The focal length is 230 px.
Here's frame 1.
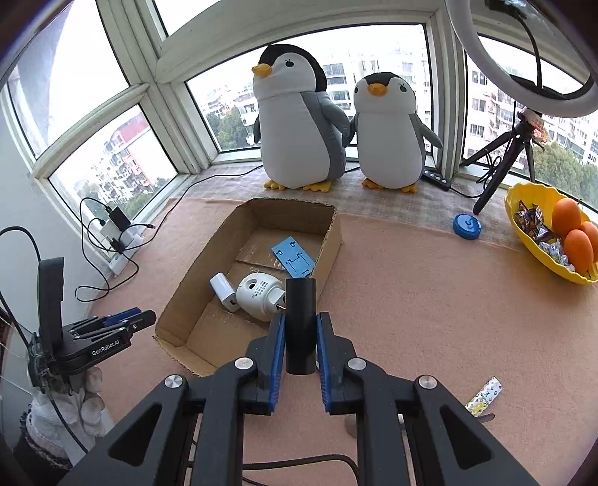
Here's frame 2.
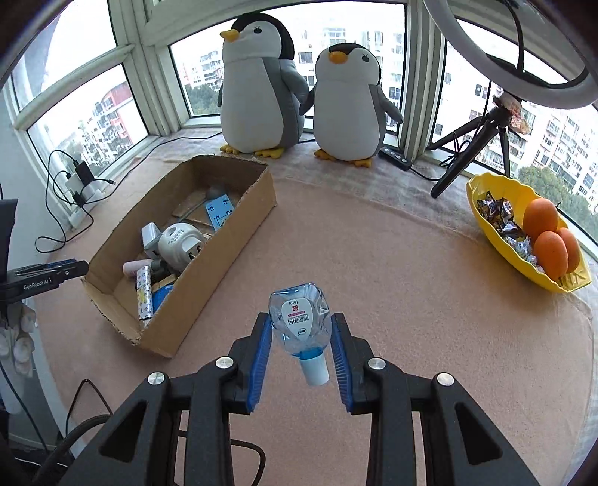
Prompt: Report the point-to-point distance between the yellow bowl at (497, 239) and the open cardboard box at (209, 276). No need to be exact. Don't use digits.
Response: Three hundred thirty-seven millimetres.

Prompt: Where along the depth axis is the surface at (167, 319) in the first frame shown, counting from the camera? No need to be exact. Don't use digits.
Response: Two hundred sixty-eight millimetres.

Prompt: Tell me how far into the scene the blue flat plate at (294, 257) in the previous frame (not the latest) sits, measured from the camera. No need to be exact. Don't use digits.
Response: Three hundred twenty-six millimetres.

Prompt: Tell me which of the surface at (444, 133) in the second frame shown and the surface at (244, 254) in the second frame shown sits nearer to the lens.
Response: The surface at (244, 254) in the second frame shown.

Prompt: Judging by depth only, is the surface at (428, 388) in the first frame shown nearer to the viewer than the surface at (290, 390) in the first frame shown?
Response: Yes.

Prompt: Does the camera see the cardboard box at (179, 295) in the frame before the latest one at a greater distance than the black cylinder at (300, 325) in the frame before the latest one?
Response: Yes.

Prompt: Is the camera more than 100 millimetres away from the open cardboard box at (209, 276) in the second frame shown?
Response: Yes.

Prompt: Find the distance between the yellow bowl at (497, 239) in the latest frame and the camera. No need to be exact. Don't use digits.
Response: Two hundred four millimetres.

